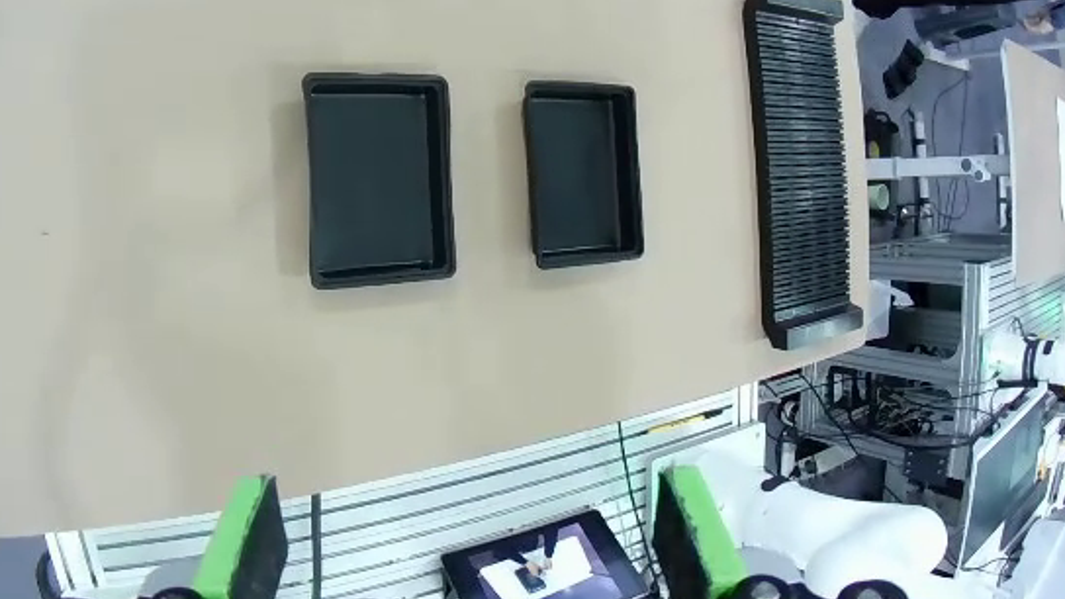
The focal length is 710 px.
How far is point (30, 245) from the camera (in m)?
0.522
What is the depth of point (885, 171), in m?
1.766
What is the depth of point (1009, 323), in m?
1.570
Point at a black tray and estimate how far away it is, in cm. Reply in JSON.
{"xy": [378, 128], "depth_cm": 64.9}
